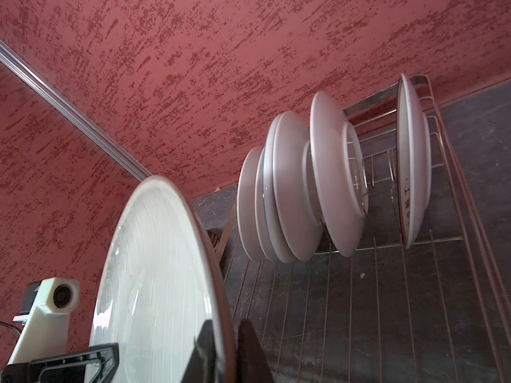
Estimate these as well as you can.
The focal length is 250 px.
* **offset from gripper axis to the plain white plate @ (412, 129):** 16.1 centimeters right; 3.7 centimeters up
* **remaining stroke from fingertips to the plain white plate @ (412, 129):** 15.6 centimeters
